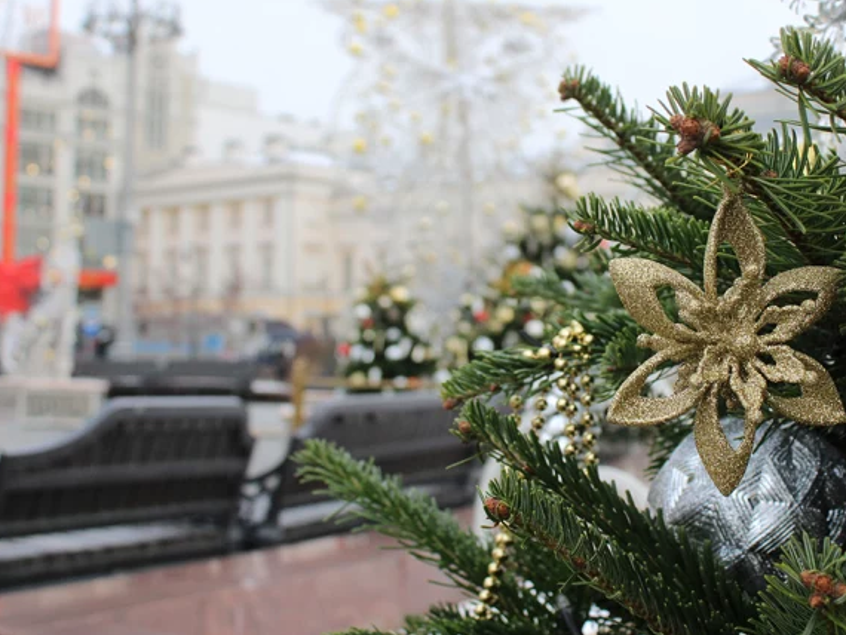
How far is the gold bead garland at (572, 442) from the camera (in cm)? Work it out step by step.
Opposite edges: (533, 348), (486, 618)
Physical span ≈ 26.3 cm
Apparent span = √((533 - 486)² + (618 - 348)²) = 274 px
Focal length ≈ 1010 px
Distance from the camera = focal length · physical span / apparent span = 1010 · 26.3 / 274 = 96.9 cm
